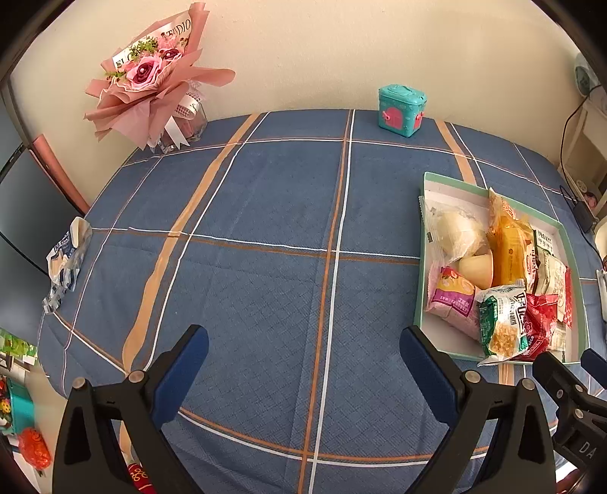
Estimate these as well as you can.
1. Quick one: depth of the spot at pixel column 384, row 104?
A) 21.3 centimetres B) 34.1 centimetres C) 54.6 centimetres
B) 34.1 centimetres
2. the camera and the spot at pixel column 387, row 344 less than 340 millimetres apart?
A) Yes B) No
A) Yes
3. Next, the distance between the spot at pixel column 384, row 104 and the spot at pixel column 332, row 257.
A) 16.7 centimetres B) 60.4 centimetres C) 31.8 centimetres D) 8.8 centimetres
C) 31.8 centimetres
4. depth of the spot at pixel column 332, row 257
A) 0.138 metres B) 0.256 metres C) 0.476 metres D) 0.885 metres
B) 0.256 metres
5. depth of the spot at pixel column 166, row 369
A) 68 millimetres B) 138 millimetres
A) 68 millimetres
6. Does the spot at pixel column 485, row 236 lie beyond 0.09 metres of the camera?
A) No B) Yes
B) Yes
